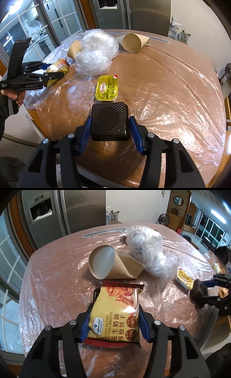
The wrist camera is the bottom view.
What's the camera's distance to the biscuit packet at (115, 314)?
9.4 cm
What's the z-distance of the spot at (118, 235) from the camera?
24.4 cm
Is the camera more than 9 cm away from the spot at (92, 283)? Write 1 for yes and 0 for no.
1
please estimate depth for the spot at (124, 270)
13.2 cm
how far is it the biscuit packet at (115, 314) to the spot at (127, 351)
5.7 cm
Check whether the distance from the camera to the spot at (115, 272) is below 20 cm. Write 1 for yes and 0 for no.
1
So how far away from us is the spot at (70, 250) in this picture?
20.2 cm
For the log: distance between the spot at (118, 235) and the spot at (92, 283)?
18.4 cm
